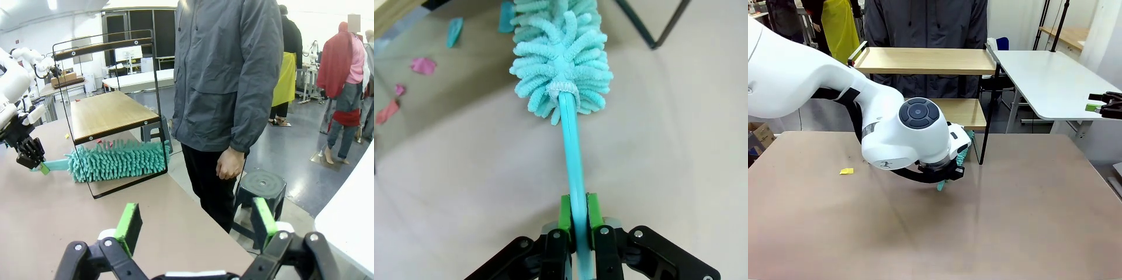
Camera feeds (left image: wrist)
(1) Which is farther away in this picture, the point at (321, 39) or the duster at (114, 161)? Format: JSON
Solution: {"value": "point at (321, 39)"}
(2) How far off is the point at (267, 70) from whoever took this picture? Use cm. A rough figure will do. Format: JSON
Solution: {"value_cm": 50}
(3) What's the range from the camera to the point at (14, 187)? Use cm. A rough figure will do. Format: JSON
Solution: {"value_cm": 50}
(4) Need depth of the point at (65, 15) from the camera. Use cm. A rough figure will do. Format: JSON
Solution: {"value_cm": 478}
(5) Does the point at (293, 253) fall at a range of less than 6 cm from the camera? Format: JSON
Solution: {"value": false}
